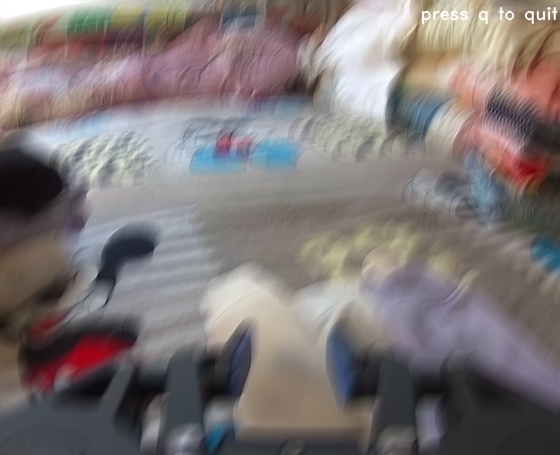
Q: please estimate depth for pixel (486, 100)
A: It's 68.3 cm away.
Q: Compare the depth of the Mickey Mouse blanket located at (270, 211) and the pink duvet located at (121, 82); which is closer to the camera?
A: The Mickey Mouse blanket is closest.
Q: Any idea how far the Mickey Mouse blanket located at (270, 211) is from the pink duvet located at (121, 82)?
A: Estimated: 98.7 cm.
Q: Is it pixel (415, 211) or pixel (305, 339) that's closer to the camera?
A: Pixel (305, 339).
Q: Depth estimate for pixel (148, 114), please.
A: 101.7 cm or so.
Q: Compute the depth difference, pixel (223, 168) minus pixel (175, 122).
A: -33.2 cm.
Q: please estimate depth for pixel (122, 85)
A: It's 108.1 cm away.
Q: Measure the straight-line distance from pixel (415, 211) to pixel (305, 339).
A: Estimated: 33.2 cm.
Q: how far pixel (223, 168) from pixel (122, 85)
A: Looks like 79.4 cm.
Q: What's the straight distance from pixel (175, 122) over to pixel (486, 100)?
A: Roughly 76.8 cm in a straight line.
